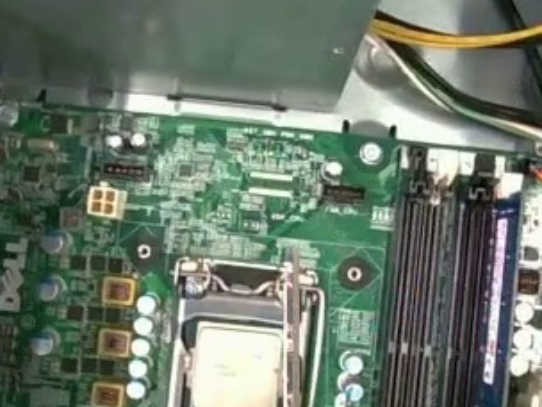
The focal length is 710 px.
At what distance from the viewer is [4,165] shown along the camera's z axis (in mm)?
255

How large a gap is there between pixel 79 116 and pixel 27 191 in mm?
33

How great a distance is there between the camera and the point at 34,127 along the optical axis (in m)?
0.26

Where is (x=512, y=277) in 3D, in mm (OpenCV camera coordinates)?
(75, 23, 221)

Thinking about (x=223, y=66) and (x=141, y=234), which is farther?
(x=141, y=234)

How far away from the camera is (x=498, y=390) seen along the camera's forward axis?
0.22 m

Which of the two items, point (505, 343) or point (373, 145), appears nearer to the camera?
point (505, 343)

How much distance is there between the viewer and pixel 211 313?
0.24m

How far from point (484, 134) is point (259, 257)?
3.72 inches

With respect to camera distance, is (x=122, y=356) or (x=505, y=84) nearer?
(x=122, y=356)

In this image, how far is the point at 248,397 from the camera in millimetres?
241

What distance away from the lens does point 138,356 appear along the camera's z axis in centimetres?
24.7

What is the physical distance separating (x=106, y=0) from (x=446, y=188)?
13.0 cm

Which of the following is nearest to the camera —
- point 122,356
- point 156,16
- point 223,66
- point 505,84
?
point 156,16

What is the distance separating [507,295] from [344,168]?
0.233 feet

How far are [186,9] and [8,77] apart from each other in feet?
0.38

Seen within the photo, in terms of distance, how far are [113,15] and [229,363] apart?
0.403 ft

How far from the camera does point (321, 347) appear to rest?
24.8cm

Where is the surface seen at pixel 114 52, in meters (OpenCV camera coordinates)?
(-0.047, -0.045, 0.214)

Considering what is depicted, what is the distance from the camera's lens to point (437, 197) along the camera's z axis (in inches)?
9.74

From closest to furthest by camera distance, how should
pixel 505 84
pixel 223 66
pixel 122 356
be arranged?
pixel 223 66 → pixel 122 356 → pixel 505 84

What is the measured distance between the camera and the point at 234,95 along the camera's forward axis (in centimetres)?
25.6

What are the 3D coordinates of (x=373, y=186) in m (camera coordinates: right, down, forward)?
(0.036, -0.006, 0.254)
